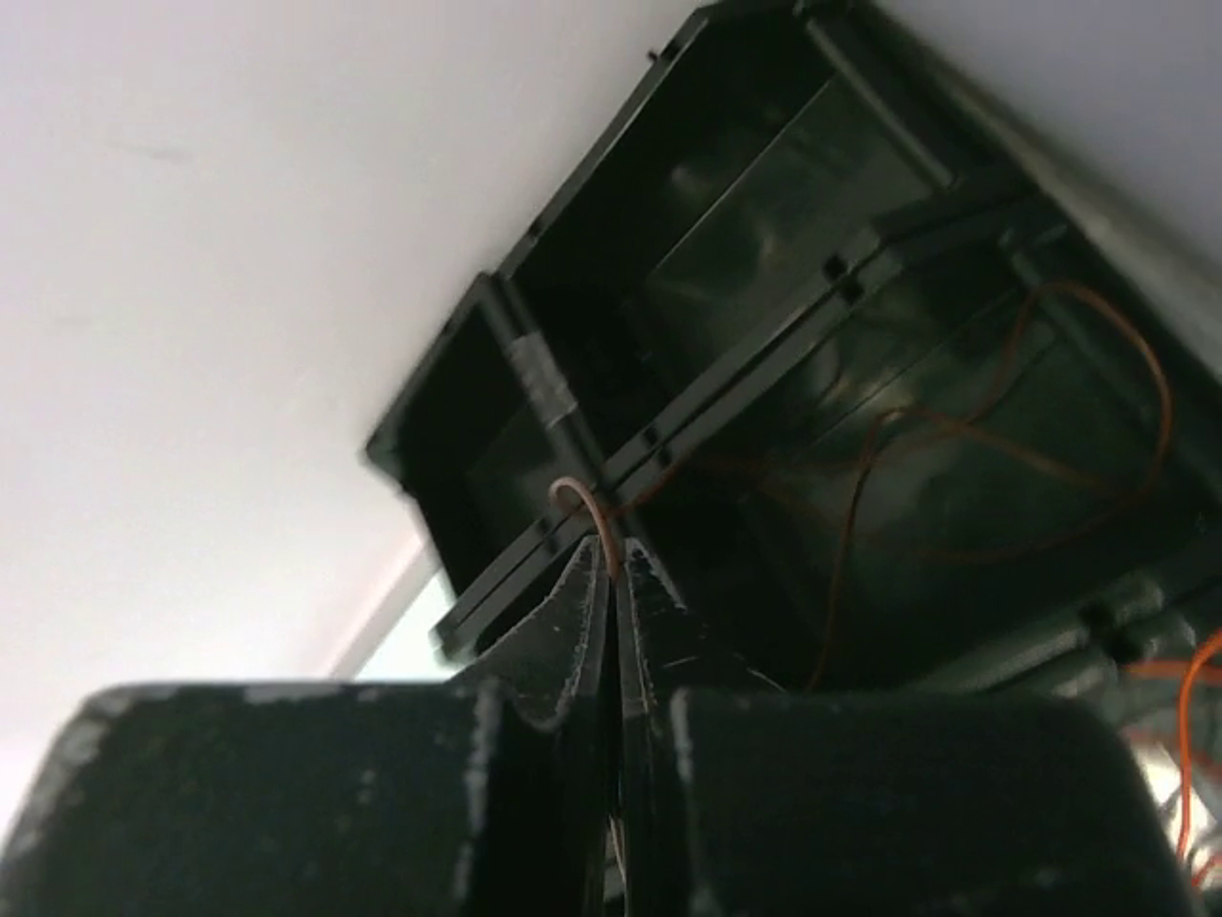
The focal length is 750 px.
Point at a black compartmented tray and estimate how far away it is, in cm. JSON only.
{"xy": [774, 132], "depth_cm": 32.6}
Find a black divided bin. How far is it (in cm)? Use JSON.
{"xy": [745, 516], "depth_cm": 33.5}
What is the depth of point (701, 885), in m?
0.030
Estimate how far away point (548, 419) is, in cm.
30.8
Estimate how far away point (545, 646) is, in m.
0.090
